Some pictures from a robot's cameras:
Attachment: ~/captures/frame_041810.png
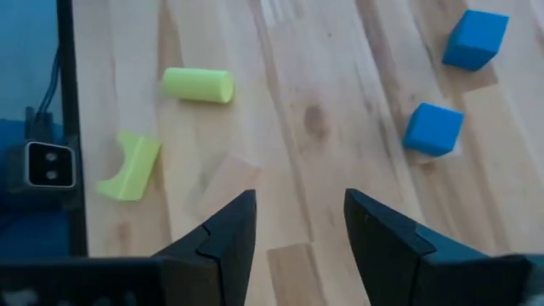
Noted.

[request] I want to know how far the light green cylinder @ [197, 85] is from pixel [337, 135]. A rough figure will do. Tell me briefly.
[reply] Roughly 13cm in a straight line.
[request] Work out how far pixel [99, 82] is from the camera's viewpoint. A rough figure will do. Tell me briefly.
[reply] About 31cm from the camera.
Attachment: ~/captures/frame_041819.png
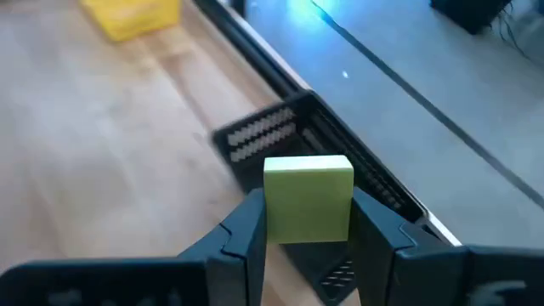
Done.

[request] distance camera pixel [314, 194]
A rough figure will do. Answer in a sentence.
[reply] I'd estimate 10cm.
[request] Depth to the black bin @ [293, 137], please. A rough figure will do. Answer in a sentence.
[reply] The depth is 30cm.
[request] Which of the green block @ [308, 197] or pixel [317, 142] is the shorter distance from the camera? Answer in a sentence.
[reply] The green block @ [308, 197] is nearer the lens.
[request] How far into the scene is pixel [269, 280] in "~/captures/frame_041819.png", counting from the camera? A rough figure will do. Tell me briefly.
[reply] Close to 23cm.
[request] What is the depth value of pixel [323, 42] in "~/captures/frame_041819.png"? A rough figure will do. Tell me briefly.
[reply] Maybe 187cm.
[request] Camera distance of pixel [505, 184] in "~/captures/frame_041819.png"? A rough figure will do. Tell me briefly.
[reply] 147cm, roughly.
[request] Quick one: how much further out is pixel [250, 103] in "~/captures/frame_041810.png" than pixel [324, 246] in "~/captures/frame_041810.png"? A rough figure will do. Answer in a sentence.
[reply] My estimate is 4cm.
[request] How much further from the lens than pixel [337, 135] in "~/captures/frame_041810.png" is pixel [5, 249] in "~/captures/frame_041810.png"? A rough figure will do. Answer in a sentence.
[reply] Pixel [5, 249] in "~/captures/frame_041810.png" sits 5cm further back.
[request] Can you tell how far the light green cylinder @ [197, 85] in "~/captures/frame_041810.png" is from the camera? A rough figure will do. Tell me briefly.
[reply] 25cm or so.
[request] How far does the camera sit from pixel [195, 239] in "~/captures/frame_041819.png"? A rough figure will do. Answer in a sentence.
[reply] I'd estimate 23cm.
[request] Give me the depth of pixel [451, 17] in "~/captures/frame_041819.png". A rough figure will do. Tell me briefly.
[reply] Depth: 233cm.
